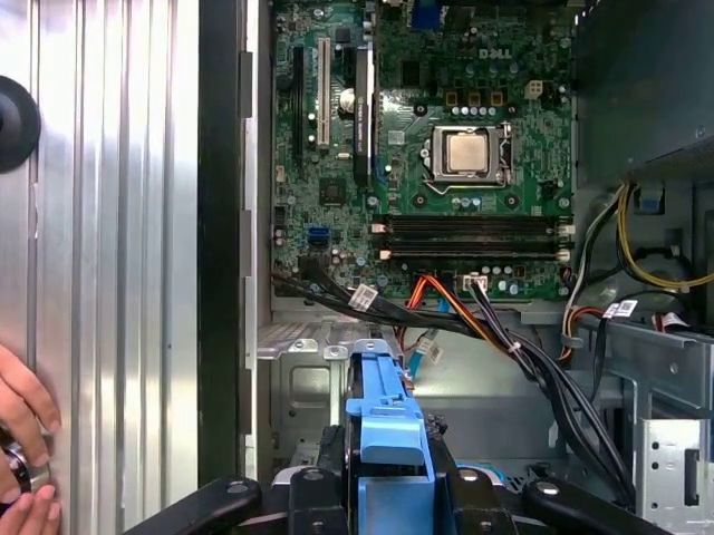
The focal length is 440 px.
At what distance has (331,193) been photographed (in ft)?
1.181

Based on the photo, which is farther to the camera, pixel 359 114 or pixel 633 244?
pixel 633 244

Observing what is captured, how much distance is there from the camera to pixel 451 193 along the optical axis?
361 millimetres

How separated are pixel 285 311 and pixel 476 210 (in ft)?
0.588

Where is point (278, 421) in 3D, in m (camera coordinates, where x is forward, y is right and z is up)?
(0.375, -0.067, -0.127)

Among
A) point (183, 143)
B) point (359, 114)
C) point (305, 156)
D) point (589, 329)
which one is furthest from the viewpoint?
point (183, 143)

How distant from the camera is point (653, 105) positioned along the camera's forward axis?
27.2 centimetres

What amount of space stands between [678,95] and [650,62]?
3.9cm

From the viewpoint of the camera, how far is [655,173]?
1.017 ft

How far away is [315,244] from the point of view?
0.355 m

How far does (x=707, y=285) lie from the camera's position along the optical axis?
1.146ft

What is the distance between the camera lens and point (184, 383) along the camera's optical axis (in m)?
0.385

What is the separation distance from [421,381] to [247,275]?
0.222 meters

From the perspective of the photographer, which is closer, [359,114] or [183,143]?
[359,114]

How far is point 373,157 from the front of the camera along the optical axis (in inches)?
11.85

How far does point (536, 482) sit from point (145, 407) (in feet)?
1.204

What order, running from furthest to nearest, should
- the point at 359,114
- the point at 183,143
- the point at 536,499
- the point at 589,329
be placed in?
the point at 183,143, the point at 589,329, the point at 359,114, the point at 536,499

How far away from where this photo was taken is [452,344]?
380 mm

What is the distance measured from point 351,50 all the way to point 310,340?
250 millimetres

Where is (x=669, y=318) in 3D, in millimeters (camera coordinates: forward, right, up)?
(304, 218, -32)

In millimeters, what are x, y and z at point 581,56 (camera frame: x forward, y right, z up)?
(358, 184, 178)

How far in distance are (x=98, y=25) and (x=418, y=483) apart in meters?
0.452

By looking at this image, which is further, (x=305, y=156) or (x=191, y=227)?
(x=191, y=227)
